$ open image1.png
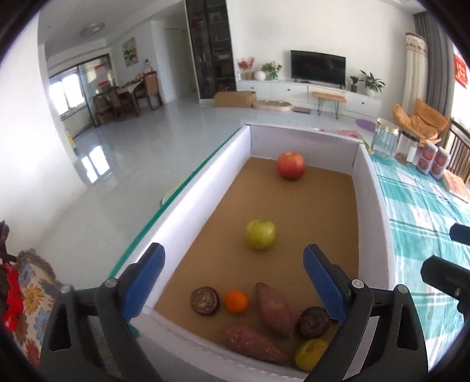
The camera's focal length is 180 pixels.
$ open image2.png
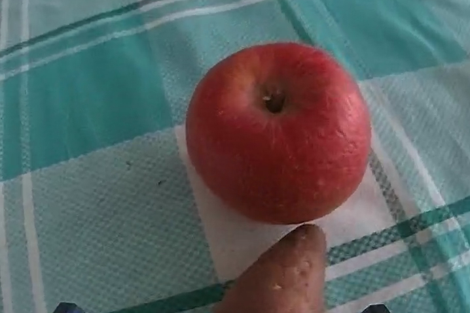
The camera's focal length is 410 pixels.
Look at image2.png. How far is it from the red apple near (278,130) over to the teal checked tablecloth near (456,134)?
11.5 cm.
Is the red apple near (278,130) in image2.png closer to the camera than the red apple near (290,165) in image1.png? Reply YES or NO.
YES.
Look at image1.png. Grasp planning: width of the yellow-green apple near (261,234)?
4.8 cm.
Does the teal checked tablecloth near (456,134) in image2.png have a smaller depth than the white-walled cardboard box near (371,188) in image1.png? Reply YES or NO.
YES.
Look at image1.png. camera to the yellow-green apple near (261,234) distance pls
26.4 cm.
